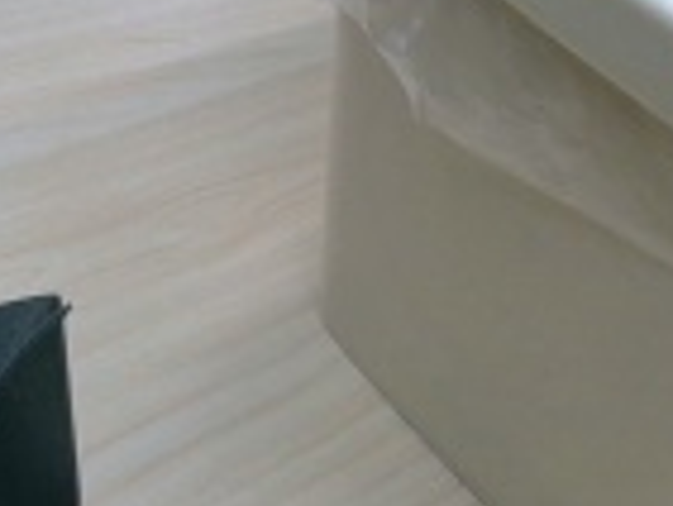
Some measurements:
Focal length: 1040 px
Work out how far the bin at x=599, y=307 is from the spot at pixel x=517, y=97. A rough figure will do. Tell me briefly.
Just about 44 mm.
Checking: how far is the spot at pixel x=665, y=446 from my camera right now? A rough figure will do. Tell me briefly.
204 mm or so.
From where the camera is, is the bin at x=599, y=307 the more distant one compared to the spot at pixel x=556, y=2?
Yes
How far back from the lens is the spot at pixel x=517, y=97? A rough figure will do. Tell me briefly.
I'd estimate 186 mm.
please estimate depth for the spot at pixel x=436, y=498
A rough figure will do. Tell me briefly.
Depth: 264 mm.
